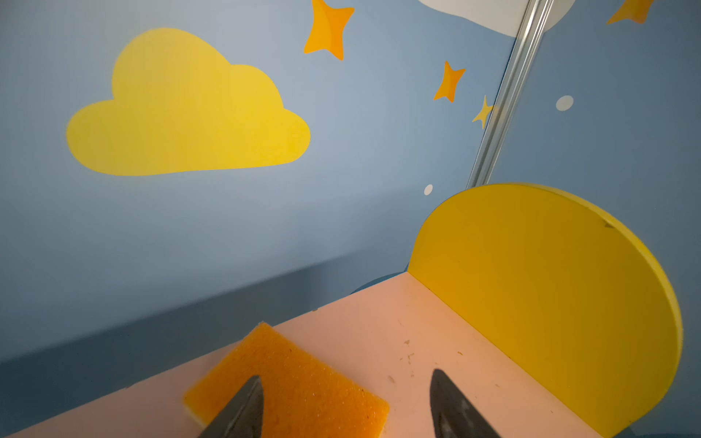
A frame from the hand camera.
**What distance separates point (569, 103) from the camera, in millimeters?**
approximately 473 millimeters

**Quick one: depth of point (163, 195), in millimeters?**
approximately 293 millimeters

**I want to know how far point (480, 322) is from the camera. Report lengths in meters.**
approximately 0.241 meters

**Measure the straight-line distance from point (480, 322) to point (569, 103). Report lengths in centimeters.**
approximately 49.6 centimeters

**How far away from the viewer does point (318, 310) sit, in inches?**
approximately 9.8 inches

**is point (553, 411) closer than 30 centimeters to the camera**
yes

